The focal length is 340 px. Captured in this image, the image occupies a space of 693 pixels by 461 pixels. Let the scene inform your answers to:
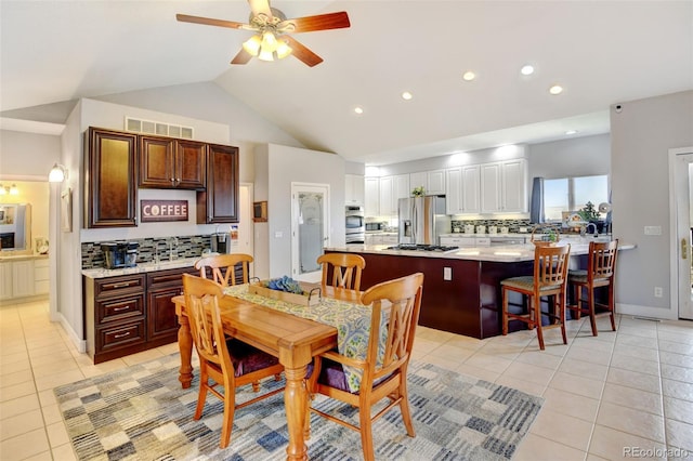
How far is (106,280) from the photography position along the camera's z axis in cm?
334

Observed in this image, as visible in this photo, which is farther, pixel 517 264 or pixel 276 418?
pixel 517 264

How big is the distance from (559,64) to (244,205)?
16.8ft

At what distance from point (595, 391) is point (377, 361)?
75.2 inches

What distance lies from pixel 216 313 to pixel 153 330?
234cm

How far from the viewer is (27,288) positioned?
589cm

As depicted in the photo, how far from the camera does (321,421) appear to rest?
2.20 metres

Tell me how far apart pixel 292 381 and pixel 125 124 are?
396cm

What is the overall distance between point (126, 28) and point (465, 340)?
4209 millimetres

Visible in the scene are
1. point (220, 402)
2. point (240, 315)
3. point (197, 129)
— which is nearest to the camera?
point (240, 315)

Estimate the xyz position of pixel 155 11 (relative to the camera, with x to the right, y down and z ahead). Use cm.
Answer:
(-150, -172, 268)

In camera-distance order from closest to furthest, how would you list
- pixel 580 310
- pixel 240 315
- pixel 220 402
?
pixel 240 315, pixel 220 402, pixel 580 310

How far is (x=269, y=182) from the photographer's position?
5969mm

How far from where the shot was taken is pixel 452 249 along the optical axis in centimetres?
421

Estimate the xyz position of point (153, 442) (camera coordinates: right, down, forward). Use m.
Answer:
(-1.15, 1.26, 2.03)

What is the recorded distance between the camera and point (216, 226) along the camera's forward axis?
4832mm

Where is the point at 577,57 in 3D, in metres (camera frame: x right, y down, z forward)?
(2.48, -1.85, 3.67)

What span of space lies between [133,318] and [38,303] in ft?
12.6

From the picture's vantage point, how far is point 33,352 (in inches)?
142

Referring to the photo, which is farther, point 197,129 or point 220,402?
point 197,129

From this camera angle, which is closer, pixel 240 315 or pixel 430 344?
pixel 240 315

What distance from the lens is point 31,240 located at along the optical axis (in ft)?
20.6

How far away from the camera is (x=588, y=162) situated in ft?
19.8
